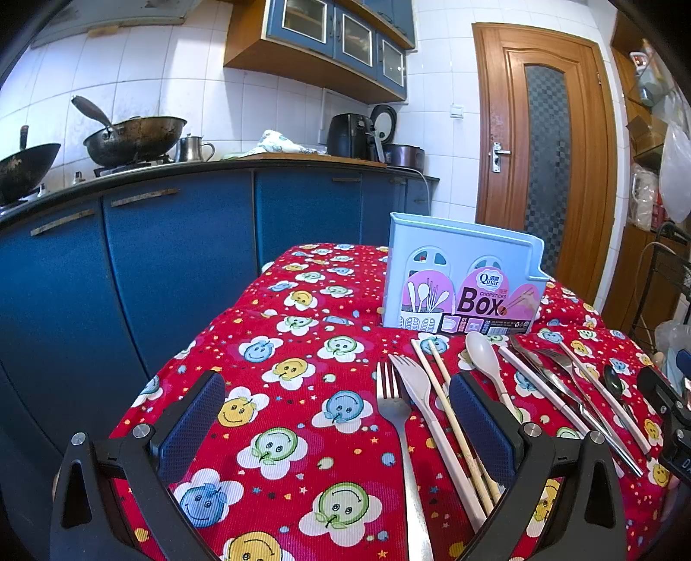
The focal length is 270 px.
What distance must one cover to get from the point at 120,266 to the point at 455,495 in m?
0.625

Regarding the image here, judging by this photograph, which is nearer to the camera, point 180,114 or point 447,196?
point 180,114

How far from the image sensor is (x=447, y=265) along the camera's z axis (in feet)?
0.771

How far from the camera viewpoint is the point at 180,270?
533 mm

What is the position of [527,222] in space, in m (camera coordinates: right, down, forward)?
(1.054, -0.411, 1.185)

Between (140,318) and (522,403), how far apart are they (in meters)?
0.670

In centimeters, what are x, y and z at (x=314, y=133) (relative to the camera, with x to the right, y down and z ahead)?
(-14.0, -90.5, 129.3)

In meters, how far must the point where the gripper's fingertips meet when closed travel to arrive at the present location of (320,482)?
0.069

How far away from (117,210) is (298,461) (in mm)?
551

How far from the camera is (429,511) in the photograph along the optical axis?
0.098m

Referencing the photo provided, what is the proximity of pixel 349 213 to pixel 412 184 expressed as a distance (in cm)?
53.7

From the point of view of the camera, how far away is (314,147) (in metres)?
1.326

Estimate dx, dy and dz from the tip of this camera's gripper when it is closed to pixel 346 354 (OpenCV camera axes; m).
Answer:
(0.006, 0.016, 0.098)

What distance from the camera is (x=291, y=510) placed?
102 mm

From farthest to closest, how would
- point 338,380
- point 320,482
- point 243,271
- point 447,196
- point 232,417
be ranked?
point 447,196, point 243,271, point 338,380, point 232,417, point 320,482

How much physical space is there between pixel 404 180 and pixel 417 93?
777mm

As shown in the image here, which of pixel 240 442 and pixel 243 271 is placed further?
pixel 243 271

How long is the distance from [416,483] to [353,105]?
1870 mm

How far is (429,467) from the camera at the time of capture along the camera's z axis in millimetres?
125

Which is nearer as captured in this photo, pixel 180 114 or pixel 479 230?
pixel 479 230

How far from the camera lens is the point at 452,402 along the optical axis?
10.5 cm

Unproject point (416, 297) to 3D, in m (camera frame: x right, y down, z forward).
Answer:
(0.075, 0.002, 0.251)

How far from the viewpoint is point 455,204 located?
1455mm

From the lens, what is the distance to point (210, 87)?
2.545ft

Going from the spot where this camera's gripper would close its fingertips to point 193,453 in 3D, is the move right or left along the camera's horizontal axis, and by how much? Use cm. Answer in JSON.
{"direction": "left", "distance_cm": 5.0}

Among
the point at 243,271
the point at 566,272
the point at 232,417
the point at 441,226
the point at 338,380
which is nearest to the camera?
the point at 232,417

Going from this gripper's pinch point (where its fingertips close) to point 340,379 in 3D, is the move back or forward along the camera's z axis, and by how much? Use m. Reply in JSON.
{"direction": "forward", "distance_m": 0.067}
